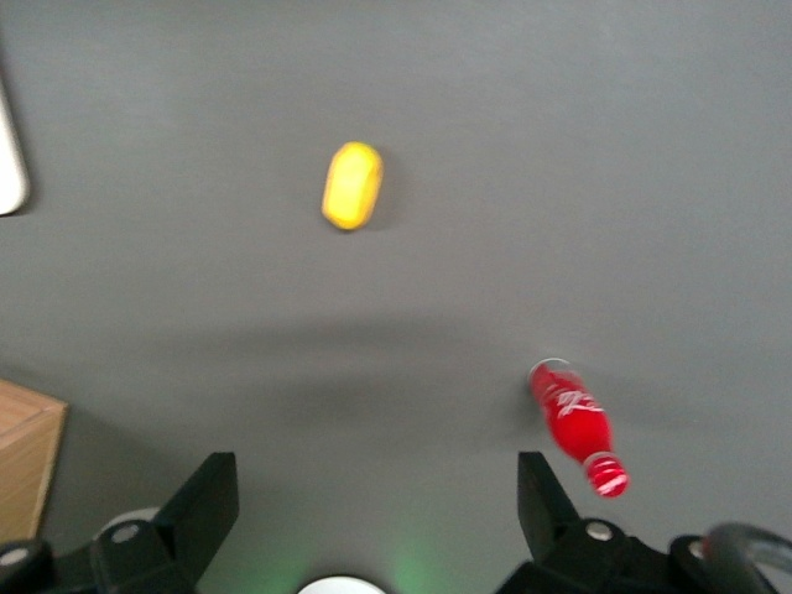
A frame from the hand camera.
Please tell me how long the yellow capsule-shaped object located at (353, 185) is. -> 9cm
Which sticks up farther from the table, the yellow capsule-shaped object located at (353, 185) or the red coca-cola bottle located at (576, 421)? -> the red coca-cola bottle
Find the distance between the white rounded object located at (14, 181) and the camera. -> 49cm
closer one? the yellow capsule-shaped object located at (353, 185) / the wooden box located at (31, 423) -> the yellow capsule-shaped object
